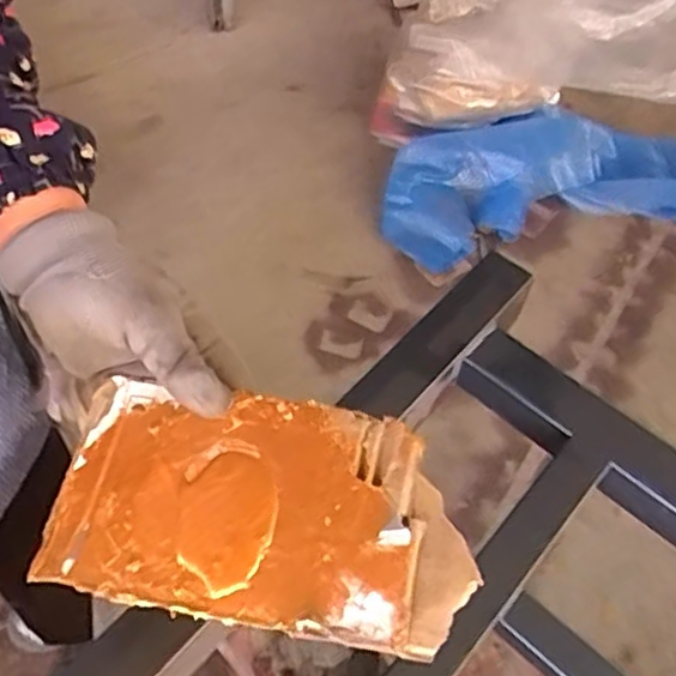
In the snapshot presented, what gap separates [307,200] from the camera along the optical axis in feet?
5.760

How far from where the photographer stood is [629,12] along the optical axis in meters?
1.516

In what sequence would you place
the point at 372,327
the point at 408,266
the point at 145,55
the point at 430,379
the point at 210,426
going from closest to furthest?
1. the point at 210,426
2. the point at 430,379
3. the point at 372,327
4. the point at 408,266
5. the point at 145,55

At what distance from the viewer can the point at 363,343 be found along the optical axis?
1.463 metres

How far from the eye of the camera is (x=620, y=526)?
1.248 metres

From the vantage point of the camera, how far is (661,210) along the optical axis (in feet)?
5.794

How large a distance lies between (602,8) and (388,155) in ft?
1.805

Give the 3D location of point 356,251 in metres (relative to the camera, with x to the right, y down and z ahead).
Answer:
(0.040, -0.194, 1.612)

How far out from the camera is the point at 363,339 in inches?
57.91

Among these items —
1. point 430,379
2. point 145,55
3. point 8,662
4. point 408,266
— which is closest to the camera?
point 430,379

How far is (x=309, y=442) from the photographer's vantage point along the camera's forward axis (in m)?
0.362

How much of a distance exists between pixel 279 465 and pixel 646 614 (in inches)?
44.21

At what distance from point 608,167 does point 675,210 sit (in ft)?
0.616

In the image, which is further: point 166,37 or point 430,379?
point 166,37

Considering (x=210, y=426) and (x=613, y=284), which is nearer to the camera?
(x=210, y=426)

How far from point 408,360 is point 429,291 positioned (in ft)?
3.765

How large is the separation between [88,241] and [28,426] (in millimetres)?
335

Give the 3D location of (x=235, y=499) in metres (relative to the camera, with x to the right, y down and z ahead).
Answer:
(-0.049, 0.076, 0.347)

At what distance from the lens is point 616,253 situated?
5.451 ft

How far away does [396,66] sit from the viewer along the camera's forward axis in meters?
1.680

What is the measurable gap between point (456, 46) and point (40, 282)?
136.0cm

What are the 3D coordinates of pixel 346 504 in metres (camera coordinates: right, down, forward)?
(0.004, 0.076, 0.342)

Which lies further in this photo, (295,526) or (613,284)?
(613,284)
